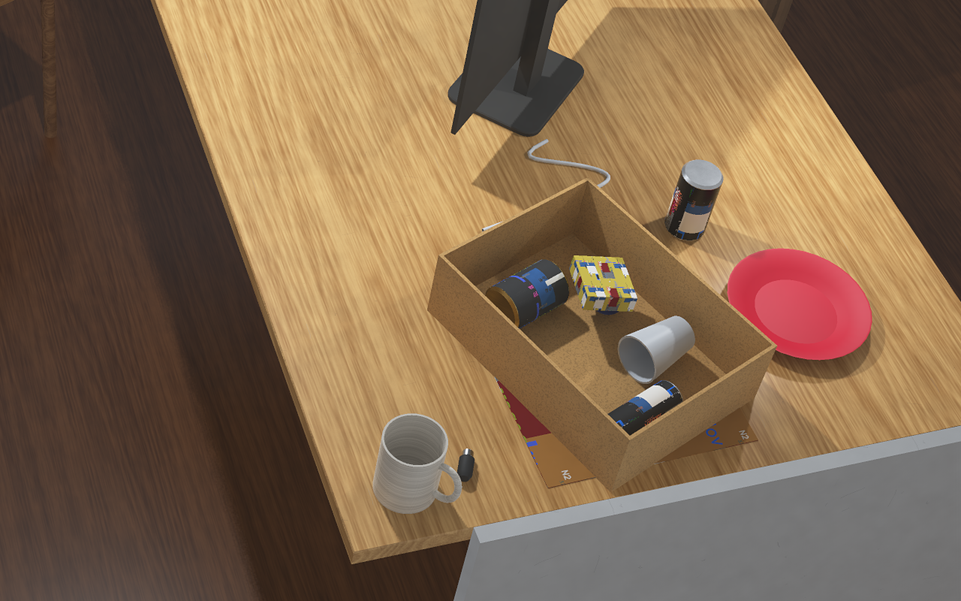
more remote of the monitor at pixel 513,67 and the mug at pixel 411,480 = the monitor
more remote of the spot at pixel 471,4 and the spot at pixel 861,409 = the spot at pixel 471,4
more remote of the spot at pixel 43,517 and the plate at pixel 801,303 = the spot at pixel 43,517
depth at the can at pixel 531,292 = 8.5 feet
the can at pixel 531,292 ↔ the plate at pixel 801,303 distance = 1.5 feet
